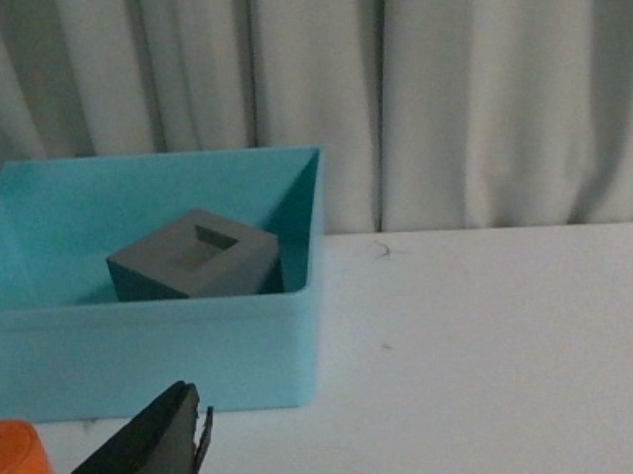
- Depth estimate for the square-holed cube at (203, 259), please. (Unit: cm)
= 49.6
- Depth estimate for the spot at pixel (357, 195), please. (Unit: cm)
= 63.3
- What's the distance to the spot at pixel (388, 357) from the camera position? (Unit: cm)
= 49.1
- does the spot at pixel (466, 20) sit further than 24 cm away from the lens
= yep
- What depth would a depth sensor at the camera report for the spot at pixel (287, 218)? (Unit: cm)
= 62.1
